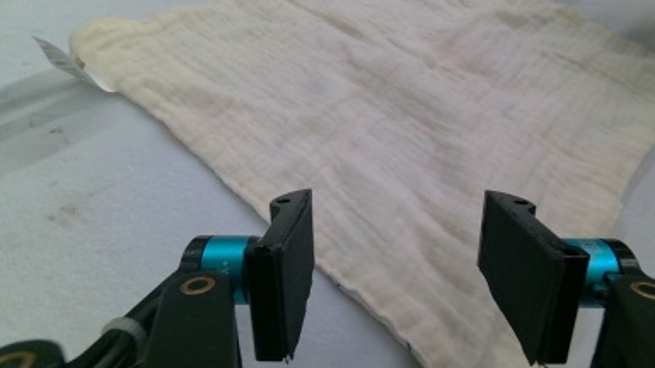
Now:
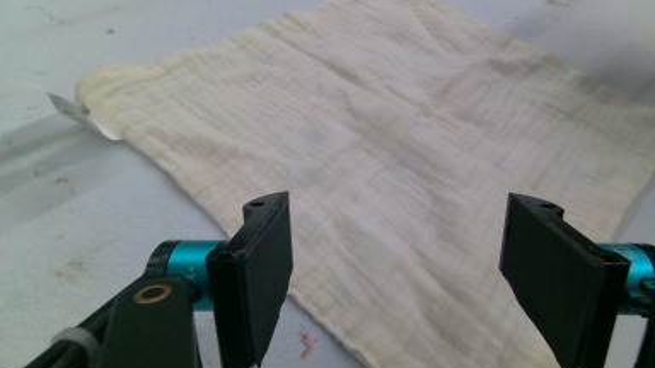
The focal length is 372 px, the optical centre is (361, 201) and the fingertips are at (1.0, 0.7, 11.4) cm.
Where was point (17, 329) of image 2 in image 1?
[10, 269]
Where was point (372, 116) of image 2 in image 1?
[374, 67]
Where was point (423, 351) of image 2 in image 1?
[425, 293]
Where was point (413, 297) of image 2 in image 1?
[415, 240]
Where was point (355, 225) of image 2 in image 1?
[355, 171]
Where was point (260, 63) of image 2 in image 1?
[258, 19]
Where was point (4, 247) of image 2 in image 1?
out of view
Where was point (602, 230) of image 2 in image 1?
[617, 176]
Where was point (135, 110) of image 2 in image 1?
[130, 63]
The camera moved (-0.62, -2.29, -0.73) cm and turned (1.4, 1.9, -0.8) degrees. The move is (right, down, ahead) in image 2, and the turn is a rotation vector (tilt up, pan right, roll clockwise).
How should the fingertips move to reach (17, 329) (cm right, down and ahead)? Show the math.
In image 1: (10, 269)
Lens distortion: small
Corrected for the turn = (10, 269) rotated by (-1.4, -1.9, 0.8) degrees = (-17, 276)
Disparity in y = 276 - 329 = -53 px
Pixels from centre = 276 - 201 = 75 px
Depth = (focal length * move down - pixels from centre * move ahead) / disparity = (372 * (-2.29) - 75 * (-0.73)) / (-53) = (-851.88 - (-54.75)) / (-53) = -797.13 / (-53) = 15.0 cm
Right of the camera = (x - centre x) * depth / focal length = (17 - 361) * 15.0 / 372 = -13.9 cm
Down from the camera = (y - centre y) * depth / focal length = (329 - 201) * 15.0 / 372 = 5.2 cm
Offset = (right, down, depth) - fingertips = (-13.9, 5.2, 15.0) - (1.0, 0.7, 11.4) = (-14.9, 4.5, 3.6) cm
Between the fingers? no
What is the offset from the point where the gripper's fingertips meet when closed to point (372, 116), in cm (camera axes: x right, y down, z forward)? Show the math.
In image 1: (374, 67)
Lens distortion: small
Corrected for the turn = (374, 67) rotated by (-1.4, -1.9, 0.8) degrees = (363, 77)
Disparity in y = 77 - 116 = -39 px
Pixels from centre = 77 - 201 = -124 px
Depth = (focal length * move down - pixels from centre * move ahead) / disparity = (372 * (-2.29) - (-124) * (-0.73)) / (-39) = (-851.88 - 90.52) / (-39) = -942.4 / (-39) = 24.2 cm
Right of the camera = (x - centre x) * depth / focal length = (372 - 361) * 24.2 / 372 = 0.7 cm
Down from the camera = (y - centre y) * depth / focal length = (116 - 201) * 24.2 / 372 = -5.5 cm
Offset = (right, down, depth) - fingertips = (0.7, -5.5, 24.2) - (1.0, 0.7, 11.4) = (-0.3, -6.2, 12.8) cm
Between the fingers? no
